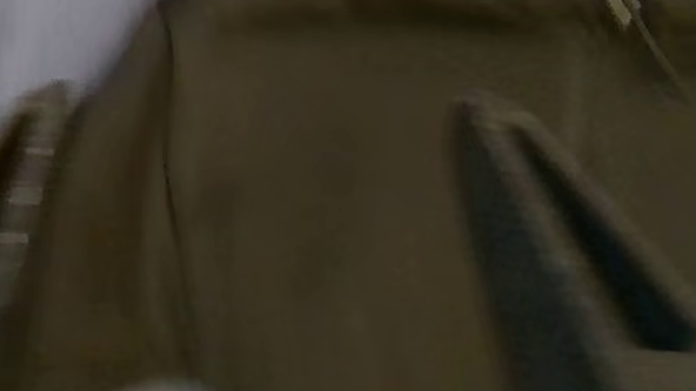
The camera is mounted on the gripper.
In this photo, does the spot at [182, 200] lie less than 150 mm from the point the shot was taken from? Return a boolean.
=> false
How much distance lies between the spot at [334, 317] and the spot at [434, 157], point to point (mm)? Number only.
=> 99
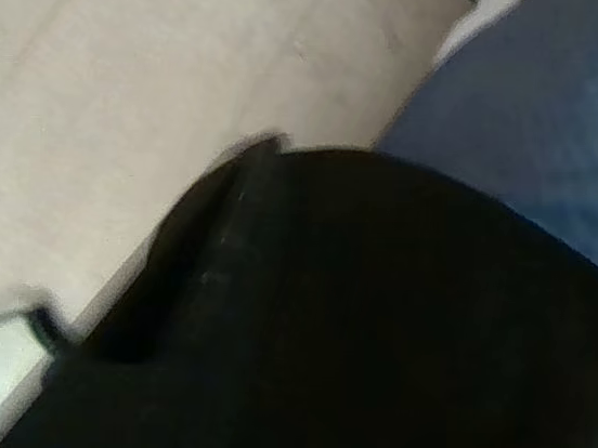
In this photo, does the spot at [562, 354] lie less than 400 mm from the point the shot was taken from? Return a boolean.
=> true
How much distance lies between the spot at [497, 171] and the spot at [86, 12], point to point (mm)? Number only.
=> 651
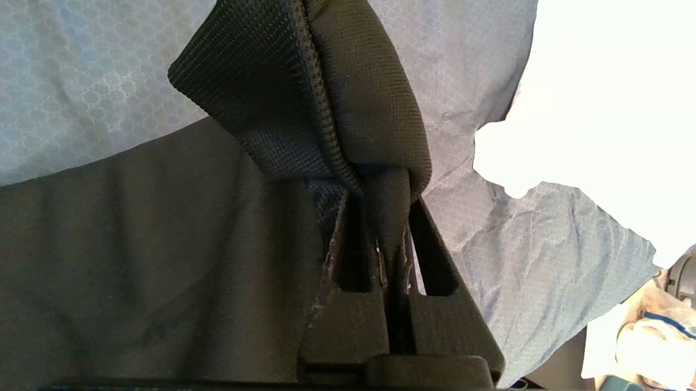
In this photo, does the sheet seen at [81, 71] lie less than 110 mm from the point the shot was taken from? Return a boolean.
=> false
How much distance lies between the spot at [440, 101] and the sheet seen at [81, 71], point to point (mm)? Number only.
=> 267
